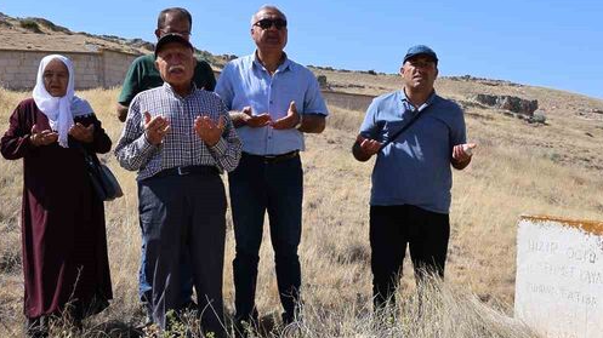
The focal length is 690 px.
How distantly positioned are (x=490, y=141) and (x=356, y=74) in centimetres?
5019

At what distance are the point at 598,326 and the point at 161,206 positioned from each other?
93.8 inches

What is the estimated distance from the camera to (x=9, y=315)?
4.42 m

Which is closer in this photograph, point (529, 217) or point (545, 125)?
point (529, 217)

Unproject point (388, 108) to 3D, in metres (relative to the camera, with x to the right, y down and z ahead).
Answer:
(0.55, -0.38, 4.38)

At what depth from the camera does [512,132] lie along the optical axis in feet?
110

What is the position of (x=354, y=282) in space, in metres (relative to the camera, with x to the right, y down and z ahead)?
(0.48, 1.02, 6.14)

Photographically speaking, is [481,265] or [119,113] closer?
[119,113]

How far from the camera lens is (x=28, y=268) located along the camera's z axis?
4.07 meters

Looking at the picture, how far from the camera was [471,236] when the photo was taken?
841 cm

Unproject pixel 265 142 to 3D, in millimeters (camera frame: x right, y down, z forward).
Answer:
(-215, -156, 4072)

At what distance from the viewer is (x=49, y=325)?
4001mm

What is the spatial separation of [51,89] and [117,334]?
5.14ft

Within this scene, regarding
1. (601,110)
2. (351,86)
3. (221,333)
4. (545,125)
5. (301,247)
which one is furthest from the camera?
(601,110)

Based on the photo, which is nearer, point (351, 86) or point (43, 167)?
point (43, 167)

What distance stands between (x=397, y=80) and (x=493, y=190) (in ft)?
196

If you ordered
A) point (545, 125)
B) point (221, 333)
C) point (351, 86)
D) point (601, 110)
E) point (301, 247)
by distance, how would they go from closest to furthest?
point (221, 333)
point (301, 247)
point (545, 125)
point (351, 86)
point (601, 110)

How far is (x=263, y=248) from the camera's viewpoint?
636cm

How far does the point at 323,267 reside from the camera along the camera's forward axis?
245 inches

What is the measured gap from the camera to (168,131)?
11.7 feet

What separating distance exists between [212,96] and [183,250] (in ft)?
2.82

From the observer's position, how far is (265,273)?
224 inches

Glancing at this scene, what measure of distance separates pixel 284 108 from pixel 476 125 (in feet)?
98.1
